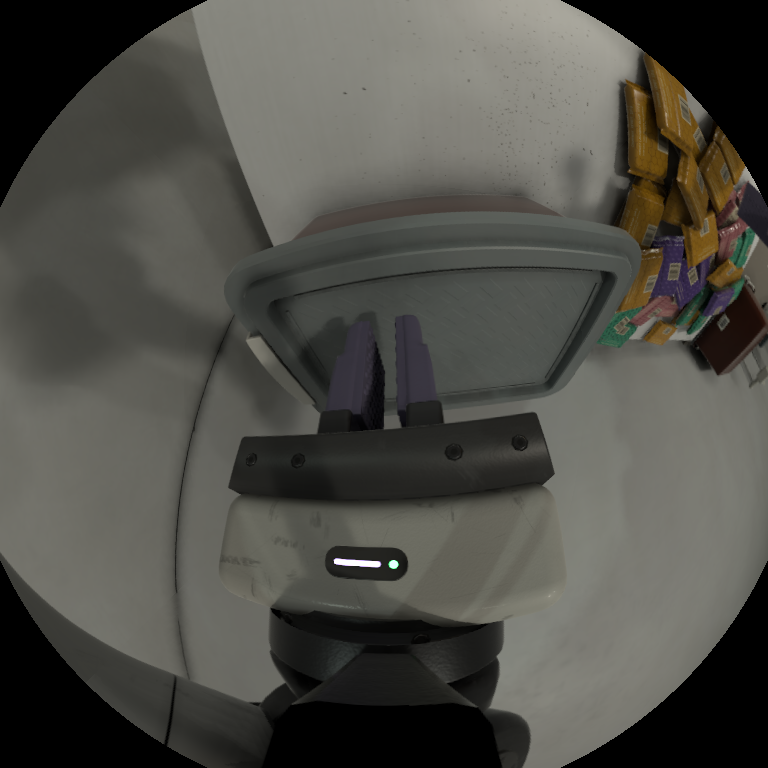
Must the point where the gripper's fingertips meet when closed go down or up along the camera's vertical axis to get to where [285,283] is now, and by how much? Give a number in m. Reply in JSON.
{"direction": "up", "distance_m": 0.037}

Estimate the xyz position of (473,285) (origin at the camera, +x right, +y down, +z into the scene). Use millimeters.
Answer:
(55, -61, 142)

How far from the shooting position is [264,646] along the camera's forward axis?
0.21m

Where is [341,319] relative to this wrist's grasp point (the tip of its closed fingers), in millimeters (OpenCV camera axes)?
(-32, -25, 37)

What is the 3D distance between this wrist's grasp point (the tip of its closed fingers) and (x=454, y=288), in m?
0.06

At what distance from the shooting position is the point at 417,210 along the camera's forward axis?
0.16m

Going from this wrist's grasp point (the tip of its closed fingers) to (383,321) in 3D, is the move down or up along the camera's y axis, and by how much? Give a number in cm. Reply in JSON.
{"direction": "up", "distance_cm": 2.4}

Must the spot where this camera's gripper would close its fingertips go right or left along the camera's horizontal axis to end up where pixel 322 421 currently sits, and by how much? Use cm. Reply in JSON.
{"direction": "left", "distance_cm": 2.3}

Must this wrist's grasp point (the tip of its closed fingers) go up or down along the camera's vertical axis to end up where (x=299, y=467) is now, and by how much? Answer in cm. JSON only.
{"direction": "down", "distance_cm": 4.3}

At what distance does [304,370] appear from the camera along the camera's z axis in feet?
0.66

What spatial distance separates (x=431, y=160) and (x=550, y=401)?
0.39 meters

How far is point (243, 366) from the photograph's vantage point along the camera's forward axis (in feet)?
1.62

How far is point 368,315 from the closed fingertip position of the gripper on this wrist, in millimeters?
45

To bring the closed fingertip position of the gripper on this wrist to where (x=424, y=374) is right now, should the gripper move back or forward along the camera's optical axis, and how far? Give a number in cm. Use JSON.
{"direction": "back", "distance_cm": 4.2}

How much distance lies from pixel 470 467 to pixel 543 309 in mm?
155

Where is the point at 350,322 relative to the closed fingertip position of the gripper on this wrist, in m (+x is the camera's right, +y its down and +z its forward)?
(-0.026, -0.023, 0.040)

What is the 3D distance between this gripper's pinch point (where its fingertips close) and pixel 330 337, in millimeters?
69

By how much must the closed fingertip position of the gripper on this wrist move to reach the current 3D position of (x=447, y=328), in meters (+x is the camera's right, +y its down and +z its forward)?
(0.043, -0.021, 0.046)

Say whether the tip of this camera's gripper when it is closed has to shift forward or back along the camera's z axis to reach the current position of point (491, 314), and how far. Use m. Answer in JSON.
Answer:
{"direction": "forward", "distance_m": 0.033}

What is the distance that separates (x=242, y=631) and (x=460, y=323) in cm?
52.6
